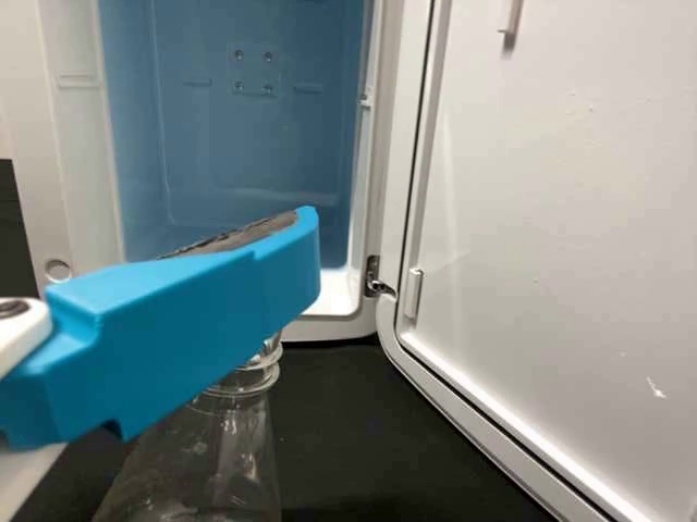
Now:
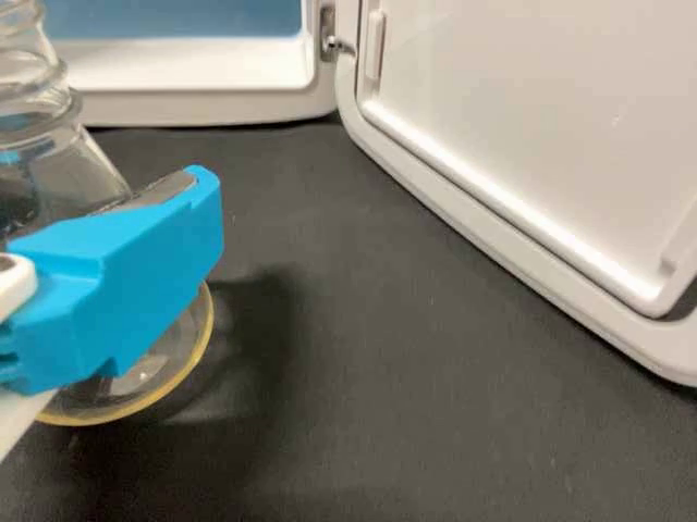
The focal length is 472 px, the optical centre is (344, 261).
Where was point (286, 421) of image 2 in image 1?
out of view
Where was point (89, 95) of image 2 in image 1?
hidden
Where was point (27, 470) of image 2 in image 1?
out of view
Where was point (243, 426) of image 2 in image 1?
out of view
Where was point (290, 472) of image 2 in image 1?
out of view
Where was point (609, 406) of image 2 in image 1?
out of view
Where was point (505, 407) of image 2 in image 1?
out of view
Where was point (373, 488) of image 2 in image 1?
out of view
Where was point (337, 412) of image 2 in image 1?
out of view
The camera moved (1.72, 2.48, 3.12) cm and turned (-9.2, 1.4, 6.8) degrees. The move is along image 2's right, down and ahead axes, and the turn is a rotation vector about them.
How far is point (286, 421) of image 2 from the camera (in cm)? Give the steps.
Same point in image 1: out of view, so can't triangulate
Depth: about 18.0 cm
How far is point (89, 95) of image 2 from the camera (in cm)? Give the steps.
Same point in image 1: hidden, so can't triangulate
Depth: about 31.1 cm
